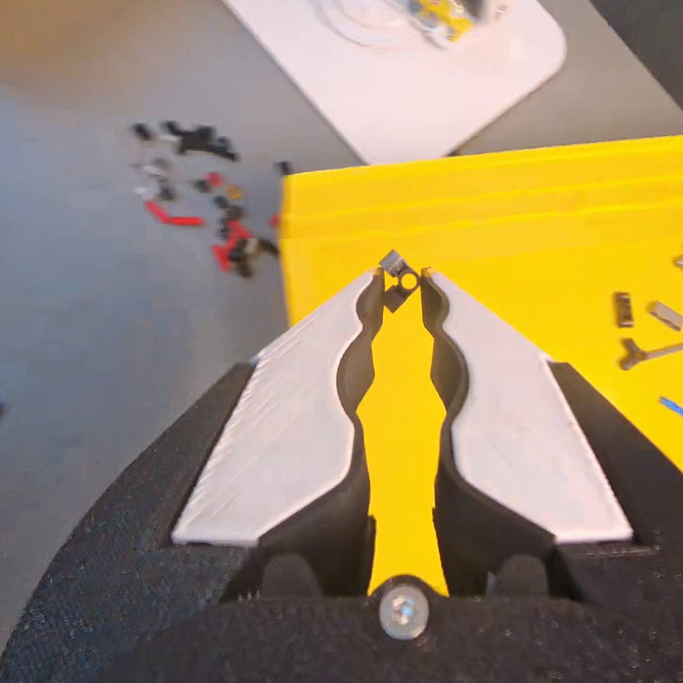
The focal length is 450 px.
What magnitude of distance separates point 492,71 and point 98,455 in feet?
1.10

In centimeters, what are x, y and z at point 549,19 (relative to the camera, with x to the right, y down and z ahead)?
(14.5, -22.1, 27.9)

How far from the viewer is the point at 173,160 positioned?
0.962 ft

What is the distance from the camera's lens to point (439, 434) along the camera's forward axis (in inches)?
10.29

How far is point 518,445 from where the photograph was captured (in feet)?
0.24

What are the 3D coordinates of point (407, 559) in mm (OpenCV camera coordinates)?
(40, 119, 255)

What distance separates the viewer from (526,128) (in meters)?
0.28

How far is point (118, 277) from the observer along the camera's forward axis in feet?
0.95

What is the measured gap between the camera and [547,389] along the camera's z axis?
83 mm

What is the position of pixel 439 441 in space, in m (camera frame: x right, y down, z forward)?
(0.061, 0.057, 0.262)

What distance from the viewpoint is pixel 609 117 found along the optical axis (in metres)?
0.27

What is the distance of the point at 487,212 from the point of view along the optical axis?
208 millimetres

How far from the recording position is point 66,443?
282 mm
